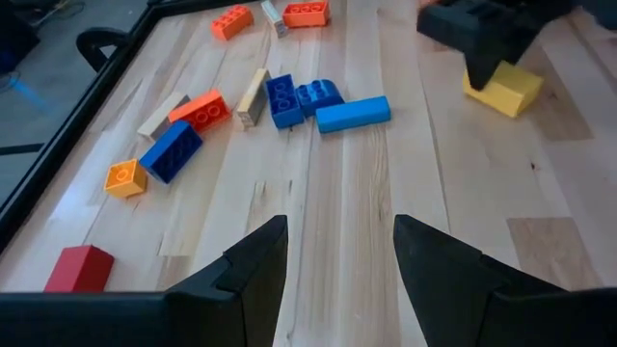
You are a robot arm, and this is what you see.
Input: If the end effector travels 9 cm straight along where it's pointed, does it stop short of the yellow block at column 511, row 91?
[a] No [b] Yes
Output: [b]
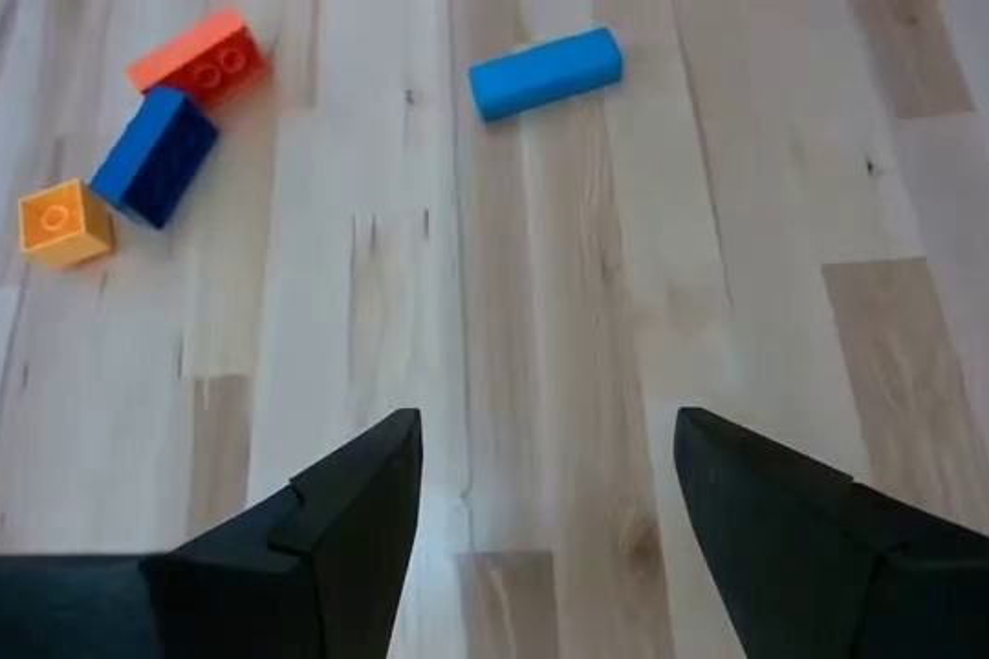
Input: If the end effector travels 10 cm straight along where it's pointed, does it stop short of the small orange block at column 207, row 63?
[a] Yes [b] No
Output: [a]
